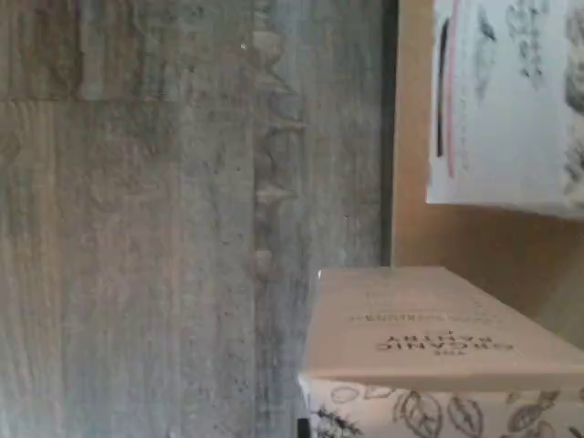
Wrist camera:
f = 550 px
What's the as-the-crow-flies distance from the point at <315, 145> to the point at <286, 382>, in inches? Tell me briefly.
Answer: Around 7.1 inches, point to point.
In this picture, how far from the camera is the point at <315, 145>, in inches? Tell me briefly.
Answer: Somewhere near 16.0 inches.
Between the point at <141, 288> and the point at <112, 290>, what's the distance, in inches? Tell me briefly.
Answer: It's about 0.9 inches.
What's the distance to the point at <177, 149> from the camera position, in inches? Tell me briefly.
Answer: Roughly 16.0 inches.
Give an estimate of the distance between the point at <177, 149> and the point at <188, 347>. (in inches) Tell me briefly.
Answer: 5.8 inches
What's the depth of the point at <112, 290> in this frame, in inches? Tell me briefly.
Answer: 16.2 inches.
